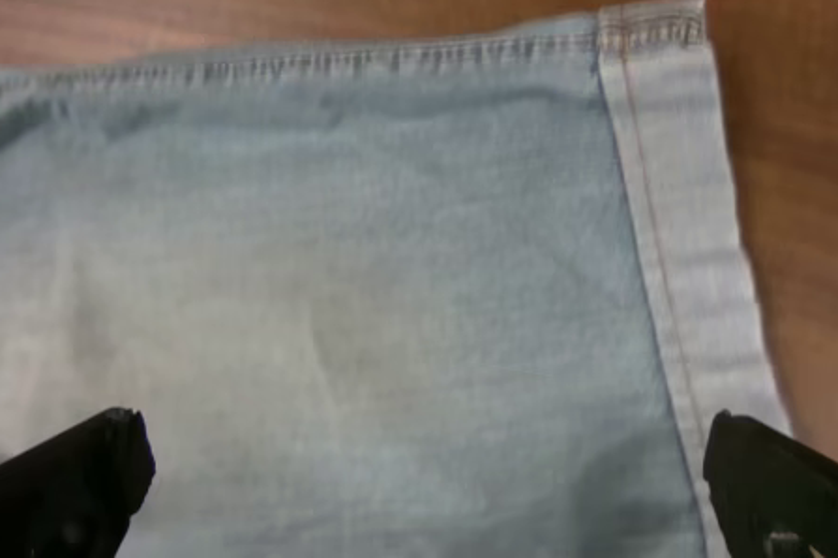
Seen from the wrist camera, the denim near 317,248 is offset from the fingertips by 1.7 inches to the left.
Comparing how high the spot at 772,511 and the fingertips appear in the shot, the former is lower.
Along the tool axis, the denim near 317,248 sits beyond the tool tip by 5.6 inches.
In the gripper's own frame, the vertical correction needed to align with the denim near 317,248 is 1.5 inches down.
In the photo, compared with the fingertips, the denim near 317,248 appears higher.
